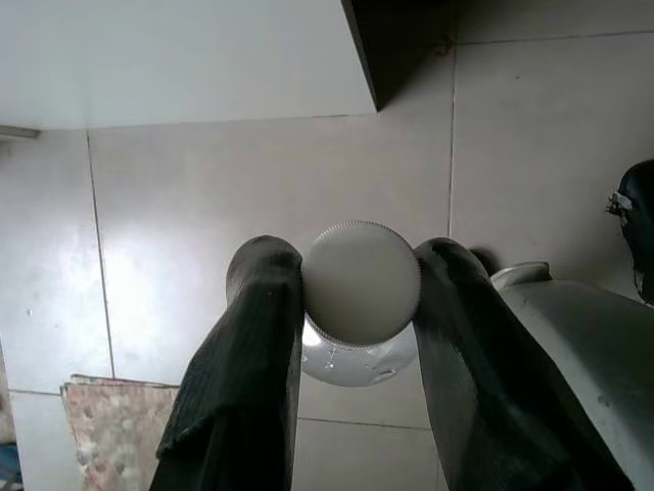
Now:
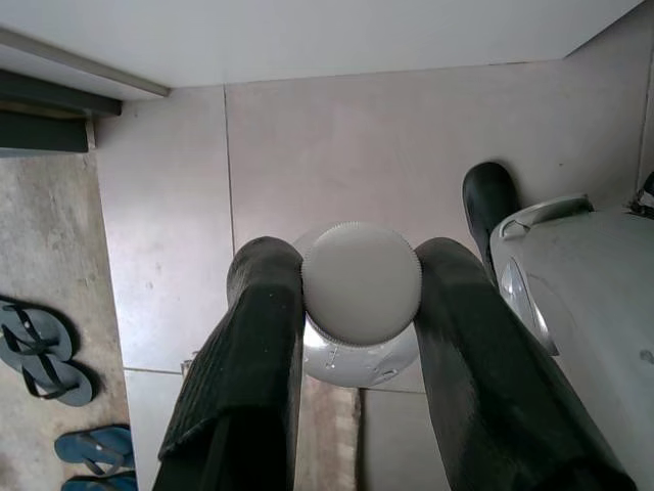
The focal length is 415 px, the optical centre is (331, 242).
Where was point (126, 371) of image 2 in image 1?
[11, 393]
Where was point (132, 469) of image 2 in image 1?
[21, 486]
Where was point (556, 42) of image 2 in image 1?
[349, 107]
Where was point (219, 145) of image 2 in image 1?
[85, 184]
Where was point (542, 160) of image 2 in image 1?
[365, 206]
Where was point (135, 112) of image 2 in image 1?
[8, 151]
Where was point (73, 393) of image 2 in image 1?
out of view
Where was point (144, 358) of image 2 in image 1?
[27, 380]
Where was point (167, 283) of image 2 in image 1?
[45, 311]
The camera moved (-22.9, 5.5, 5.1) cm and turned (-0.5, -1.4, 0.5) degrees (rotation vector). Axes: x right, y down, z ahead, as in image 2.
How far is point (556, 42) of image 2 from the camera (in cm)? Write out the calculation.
Match in image 1: (349, 107)
Lens distortion: small
Without the rotation = (349, 107) rotated by (0.5, 1.4, -0.5) degrees = (358, 103)
Parallax in x = 358 - 556 = -198 px
Pixels from centre = 358 - 331 = 27 px
Depth = (focal length * move right - pixels from centre * move ahead) / parallax = (415 * (-22.9) - 27 * 5.1) / (-198) = (-9503.5 - 137.7) / (-198) = -9641.2 / (-198) = 48.7 cm
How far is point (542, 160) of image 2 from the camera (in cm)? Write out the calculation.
Match in image 1: (365, 206)
Lens distortion: small
Without the rotation = (365, 206) rotated by (0.5, 1.4, -0.5) degrees = (375, 202)
Parallax in x = 375 - 542 = -167 px
Pixels from centre = 375 - 331 = 44 px
Depth = (focal length * move right - pixels from centre * move ahead) / parallax = (415 * (-22.9) - 44 * 5.1) / (-167) = (-9503.5 - 224.4) / (-167) = -9727.9 / (-167) = 58.3 cm
